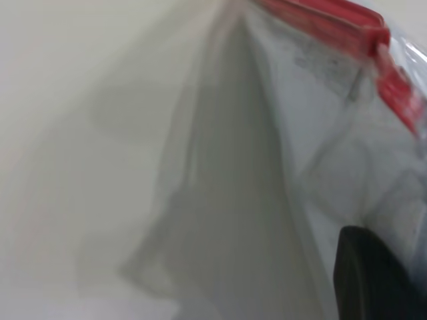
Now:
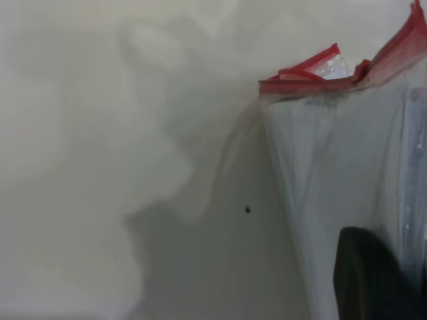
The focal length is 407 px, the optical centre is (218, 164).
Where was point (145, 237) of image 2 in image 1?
[280, 174]
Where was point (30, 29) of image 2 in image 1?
out of view
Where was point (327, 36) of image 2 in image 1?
out of view
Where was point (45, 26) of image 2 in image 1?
out of view
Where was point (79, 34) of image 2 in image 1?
out of view
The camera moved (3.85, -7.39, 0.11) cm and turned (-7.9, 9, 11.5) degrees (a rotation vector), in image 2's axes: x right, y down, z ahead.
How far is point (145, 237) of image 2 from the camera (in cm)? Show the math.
Same point in image 1: (280, 174)
Lens distortion: small
With the camera's turn undone = (280, 174) rotated by (7.9, -9, -11.5) degrees = (211, 112)
Shift in y = 112 − 237 = -125 px
Pixels from centre = 112 − 164 = -52 px
Depth = (focal length × move down − pixels from centre × move ahead) ÷ shift = (407 × (-7.39) − (-52) × 0.11) ÷ (-125) = (-3007.73 − (-5.72)) ÷ (-125) = -3002.01 ÷ (-125) = 24.0 cm
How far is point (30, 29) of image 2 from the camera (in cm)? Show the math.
Same point in image 1: out of view, so can't triangulate
Depth by eye ≈ 26.6 cm
